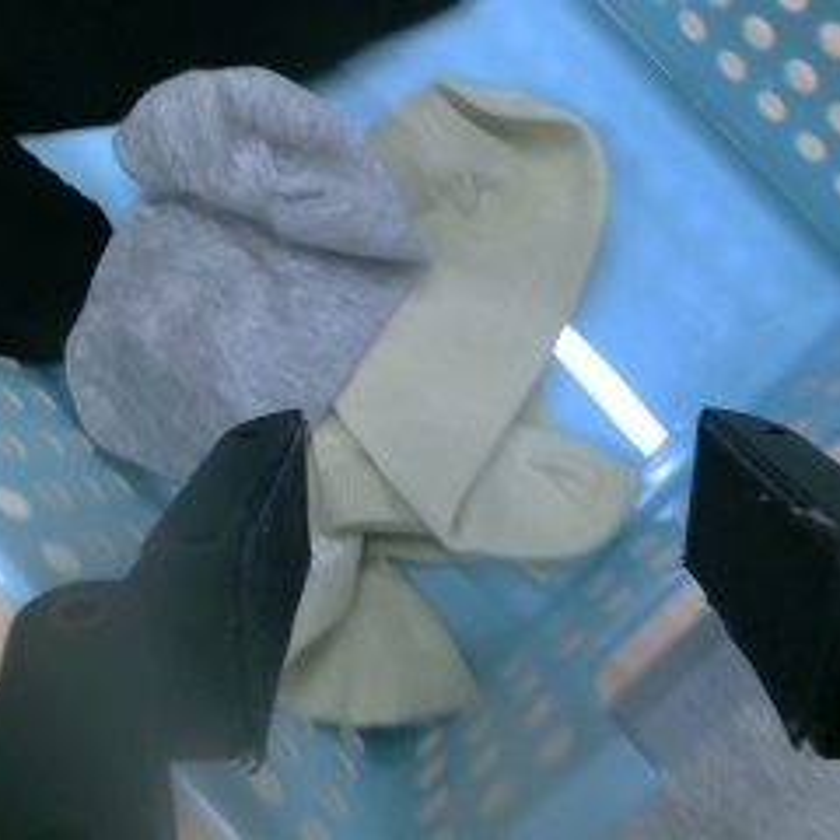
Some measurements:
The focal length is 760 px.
required jaw opening for the grey sock @ x=260, y=260 ... 10.4 cm
